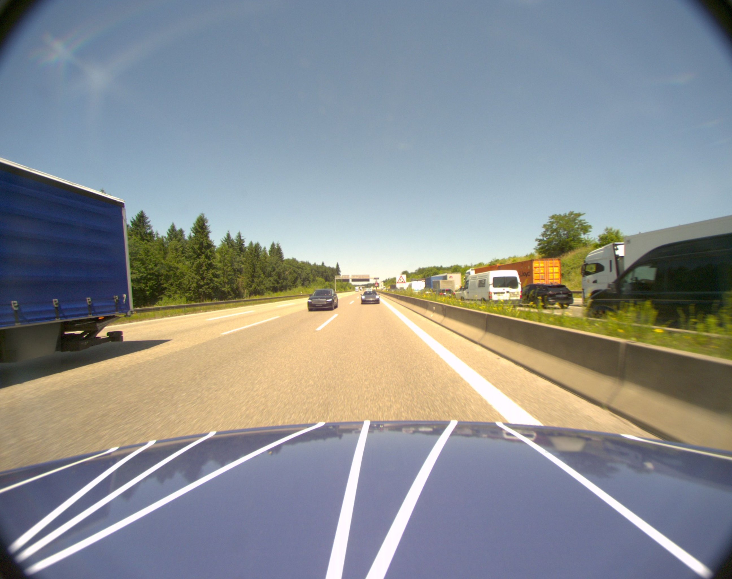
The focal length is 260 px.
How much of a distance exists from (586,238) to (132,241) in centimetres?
5903

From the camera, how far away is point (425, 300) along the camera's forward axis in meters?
15.5

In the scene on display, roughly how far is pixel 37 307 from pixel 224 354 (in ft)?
11.4

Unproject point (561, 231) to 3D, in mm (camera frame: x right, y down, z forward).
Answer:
(31986, -10082, 42502)

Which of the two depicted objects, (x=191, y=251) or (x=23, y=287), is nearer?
(x=23, y=287)

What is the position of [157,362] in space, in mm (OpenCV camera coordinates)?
(-5244, 1736, 6413)

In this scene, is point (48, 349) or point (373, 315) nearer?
point (48, 349)

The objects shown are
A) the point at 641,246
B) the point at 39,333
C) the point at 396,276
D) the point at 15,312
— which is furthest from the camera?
the point at 396,276

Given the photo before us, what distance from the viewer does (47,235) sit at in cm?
507

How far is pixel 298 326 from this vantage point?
38.8ft

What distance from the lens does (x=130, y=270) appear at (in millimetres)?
6803

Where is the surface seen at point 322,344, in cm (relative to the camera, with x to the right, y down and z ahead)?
(-137, 158, 777)

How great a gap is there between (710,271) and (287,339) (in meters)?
10.4

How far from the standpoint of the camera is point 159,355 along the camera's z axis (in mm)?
7105

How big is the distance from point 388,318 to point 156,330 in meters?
11.0

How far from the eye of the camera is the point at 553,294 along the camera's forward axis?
15.3 meters

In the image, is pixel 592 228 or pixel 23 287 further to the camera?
pixel 592 228

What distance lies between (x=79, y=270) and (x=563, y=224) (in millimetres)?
53085

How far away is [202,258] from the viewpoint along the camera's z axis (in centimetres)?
7345

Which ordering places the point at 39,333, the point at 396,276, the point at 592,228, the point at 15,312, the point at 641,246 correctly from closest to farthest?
the point at 15,312
the point at 39,333
the point at 641,246
the point at 396,276
the point at 592,228

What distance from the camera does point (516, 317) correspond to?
6550 mm

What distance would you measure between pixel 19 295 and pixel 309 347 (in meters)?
5.64

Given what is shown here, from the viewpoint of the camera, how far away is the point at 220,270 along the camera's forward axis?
76216mm
